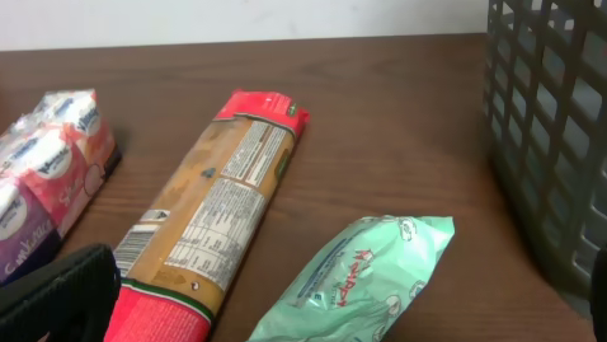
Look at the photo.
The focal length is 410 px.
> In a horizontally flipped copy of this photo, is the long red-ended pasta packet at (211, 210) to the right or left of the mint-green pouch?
Right.
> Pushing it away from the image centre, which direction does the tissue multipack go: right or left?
Left.
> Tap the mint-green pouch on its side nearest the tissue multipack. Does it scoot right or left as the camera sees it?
Right.
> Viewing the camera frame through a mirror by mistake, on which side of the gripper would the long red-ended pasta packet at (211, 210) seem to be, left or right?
Right.
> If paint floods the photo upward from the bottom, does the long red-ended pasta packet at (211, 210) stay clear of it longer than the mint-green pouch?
Yes.
